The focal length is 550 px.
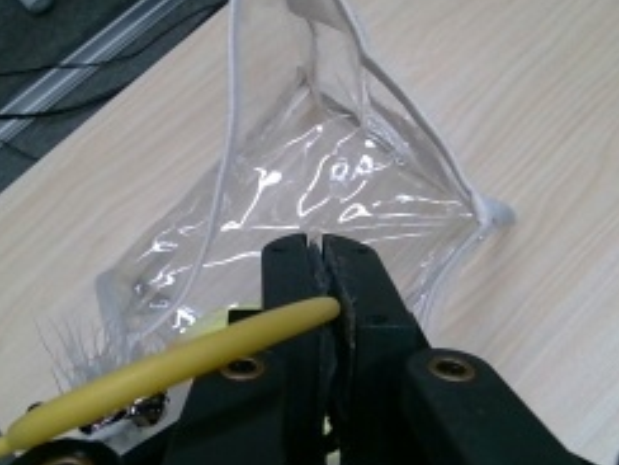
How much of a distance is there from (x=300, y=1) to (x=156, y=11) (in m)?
1.119

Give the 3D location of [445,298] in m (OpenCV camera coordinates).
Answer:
(0.103, 0.051, 0.428)

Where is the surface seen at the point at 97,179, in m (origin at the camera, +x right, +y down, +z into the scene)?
(-0.187, -0.047, 0.475)

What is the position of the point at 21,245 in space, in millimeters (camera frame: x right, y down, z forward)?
(-249, 11, 458)

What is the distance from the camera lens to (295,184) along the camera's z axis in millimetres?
463

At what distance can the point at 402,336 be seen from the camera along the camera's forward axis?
0.082m

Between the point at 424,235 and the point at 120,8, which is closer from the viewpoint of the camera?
the point at 424,235

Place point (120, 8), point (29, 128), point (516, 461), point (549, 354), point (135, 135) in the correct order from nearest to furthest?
point (516, 461) < point (549, 354) < point (135, 135) < point (29, 128) < point (120, 8)

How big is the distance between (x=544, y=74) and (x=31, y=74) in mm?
1191

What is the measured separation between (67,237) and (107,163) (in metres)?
0.074

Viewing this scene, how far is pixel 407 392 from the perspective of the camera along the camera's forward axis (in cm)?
7.3

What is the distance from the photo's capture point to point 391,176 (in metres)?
0.460

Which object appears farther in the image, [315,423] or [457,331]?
[457,331]

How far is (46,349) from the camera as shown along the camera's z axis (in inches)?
16.83

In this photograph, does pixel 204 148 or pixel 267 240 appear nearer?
pixel 267 240

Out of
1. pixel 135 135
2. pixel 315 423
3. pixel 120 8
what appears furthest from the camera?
pixel 120 8

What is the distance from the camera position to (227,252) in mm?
448

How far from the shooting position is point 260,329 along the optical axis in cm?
7.9

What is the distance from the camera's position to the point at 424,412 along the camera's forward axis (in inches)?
2.64

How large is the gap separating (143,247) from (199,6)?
3.345ft

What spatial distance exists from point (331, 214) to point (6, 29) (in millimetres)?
1255

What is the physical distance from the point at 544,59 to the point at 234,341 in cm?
49.1

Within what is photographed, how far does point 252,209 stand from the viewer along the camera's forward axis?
1.506 ft
